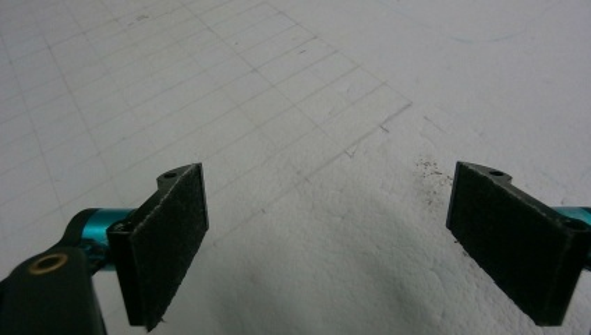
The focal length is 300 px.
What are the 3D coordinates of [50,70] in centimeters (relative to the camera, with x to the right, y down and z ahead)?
(-15.9, -6.4, 19.6)

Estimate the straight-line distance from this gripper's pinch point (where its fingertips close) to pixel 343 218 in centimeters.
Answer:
2.2

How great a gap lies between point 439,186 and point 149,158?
0.452 ft

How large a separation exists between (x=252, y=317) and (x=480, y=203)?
0.083 m

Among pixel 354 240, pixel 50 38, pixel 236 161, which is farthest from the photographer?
pixel 50 38

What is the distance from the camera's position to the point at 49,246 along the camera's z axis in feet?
0.421

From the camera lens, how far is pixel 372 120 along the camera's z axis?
155 mm

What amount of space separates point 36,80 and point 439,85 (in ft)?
0.806

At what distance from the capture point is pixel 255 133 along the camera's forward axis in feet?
0.510

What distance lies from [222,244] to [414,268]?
0.076 m

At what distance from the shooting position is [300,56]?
18.6 centimetres

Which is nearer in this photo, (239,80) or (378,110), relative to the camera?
(378,110)

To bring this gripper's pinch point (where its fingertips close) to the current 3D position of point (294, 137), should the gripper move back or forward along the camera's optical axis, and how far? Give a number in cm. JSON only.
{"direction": "forward", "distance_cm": 4.0}

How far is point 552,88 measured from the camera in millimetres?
159

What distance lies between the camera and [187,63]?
0.190m

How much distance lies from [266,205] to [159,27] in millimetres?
166

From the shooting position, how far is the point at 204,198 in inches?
3.87

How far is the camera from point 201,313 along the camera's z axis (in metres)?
0.110

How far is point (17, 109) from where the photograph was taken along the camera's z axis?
0.178 m

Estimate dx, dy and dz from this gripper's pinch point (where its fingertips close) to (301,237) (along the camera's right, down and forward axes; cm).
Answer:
(-0.6, 2.0, 1.1)

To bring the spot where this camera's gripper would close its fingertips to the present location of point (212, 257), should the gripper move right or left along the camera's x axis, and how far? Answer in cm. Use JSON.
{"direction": "left", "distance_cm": 4.2}

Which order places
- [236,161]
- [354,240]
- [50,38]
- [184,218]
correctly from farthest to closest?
1. [50,38]
2. [236,161]
3. [354,240]
4. [184,218]

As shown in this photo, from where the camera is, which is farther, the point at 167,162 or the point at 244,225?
the point at 167,162

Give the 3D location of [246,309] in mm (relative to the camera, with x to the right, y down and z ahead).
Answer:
(-18, 51, 110)

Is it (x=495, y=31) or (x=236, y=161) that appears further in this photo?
(x=495, y=31)

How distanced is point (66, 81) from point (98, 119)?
0.048 metres

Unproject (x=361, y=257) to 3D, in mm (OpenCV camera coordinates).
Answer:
(26, 35, 117)
